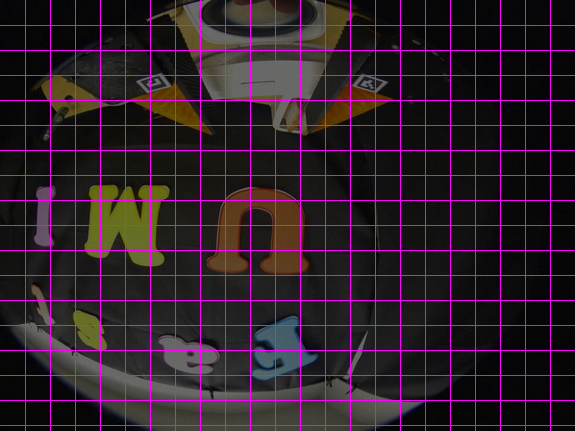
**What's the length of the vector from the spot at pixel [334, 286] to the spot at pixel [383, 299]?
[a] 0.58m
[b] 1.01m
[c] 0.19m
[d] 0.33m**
c

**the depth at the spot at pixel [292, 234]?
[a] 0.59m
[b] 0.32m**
a

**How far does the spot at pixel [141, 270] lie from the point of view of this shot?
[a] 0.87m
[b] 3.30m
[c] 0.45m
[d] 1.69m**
c

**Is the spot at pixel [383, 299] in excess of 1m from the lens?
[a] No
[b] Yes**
a

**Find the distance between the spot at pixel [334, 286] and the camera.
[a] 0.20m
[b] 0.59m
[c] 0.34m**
b

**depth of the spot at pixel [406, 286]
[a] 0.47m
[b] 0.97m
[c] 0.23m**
a

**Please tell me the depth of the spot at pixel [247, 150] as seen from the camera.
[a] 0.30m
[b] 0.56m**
b

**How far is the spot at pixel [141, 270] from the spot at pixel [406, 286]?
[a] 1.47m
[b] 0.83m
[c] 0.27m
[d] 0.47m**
b

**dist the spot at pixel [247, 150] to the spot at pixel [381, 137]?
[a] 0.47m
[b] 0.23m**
a

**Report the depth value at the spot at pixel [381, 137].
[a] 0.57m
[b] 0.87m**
a

